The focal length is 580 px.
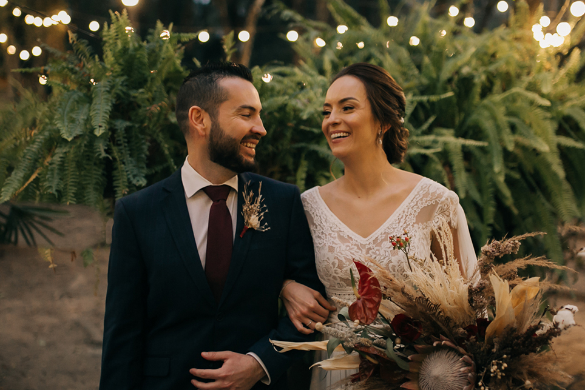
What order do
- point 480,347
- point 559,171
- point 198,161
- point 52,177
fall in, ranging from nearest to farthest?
point 480,347, point 198,161, point 52,177, point 559,171

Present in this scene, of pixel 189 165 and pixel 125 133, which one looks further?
pixel 125 133

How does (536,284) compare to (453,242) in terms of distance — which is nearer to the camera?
(536,284)

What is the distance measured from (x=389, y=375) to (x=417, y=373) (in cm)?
9

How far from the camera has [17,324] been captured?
7.43m

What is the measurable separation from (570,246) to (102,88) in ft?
13.7

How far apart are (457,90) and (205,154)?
6.54ft

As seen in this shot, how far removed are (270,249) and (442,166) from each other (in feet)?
5.26

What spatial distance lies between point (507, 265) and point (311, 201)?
1001 mm

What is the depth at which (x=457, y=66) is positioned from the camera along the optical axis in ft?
11.4

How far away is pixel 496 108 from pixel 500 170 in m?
0.39

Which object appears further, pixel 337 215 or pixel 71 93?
pixel 71 93

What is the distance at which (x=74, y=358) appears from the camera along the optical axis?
6417 mm

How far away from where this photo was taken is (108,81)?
9.20ft

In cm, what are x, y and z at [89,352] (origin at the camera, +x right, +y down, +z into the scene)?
(-230, 179, 662)

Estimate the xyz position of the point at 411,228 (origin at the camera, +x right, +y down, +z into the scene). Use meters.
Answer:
(0.46, 0.13, 2.22)

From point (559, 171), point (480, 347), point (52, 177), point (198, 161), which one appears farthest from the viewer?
point (559, 171)

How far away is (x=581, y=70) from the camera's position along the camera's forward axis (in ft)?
13.3

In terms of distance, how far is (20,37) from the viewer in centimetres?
1469

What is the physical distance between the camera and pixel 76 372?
5999 mm

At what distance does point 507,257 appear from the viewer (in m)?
3.75

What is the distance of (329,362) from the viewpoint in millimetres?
1661

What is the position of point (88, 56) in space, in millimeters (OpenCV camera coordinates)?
(-1016, -691, 2941)
